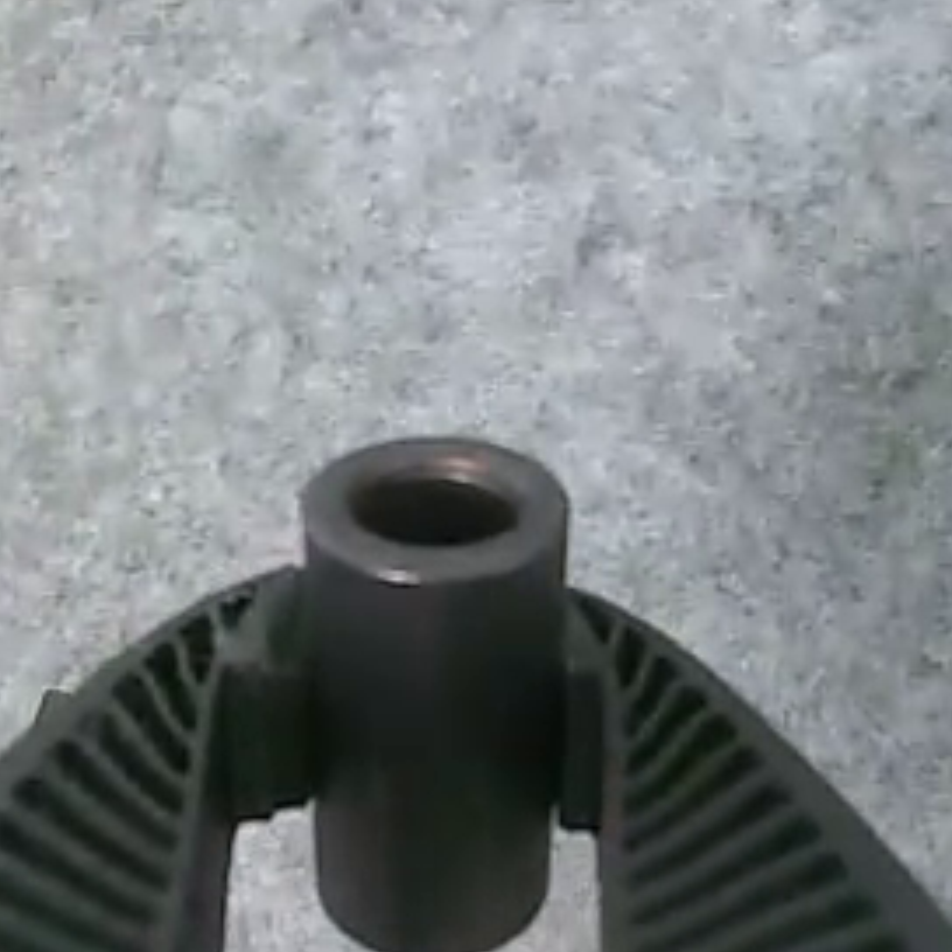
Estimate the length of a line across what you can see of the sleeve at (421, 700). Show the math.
Real size ≈ 1.9 cm
Opposite edges: (309, 700), (565, 700)
Size in pixels = 565 - 309 = 256 px
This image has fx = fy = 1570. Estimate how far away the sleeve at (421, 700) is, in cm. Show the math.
Distance from the camera = focal length × real size / size in pixels = 1570 × 1.9 / 256 = 11.7 cm
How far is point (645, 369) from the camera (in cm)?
24.5
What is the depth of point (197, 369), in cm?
26.8
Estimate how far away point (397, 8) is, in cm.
28.4
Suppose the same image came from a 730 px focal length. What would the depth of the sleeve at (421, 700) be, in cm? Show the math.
Distance from the camera = focal length × real size / size in pixels = 730 × 1.9 / 256 = 5.4 cm
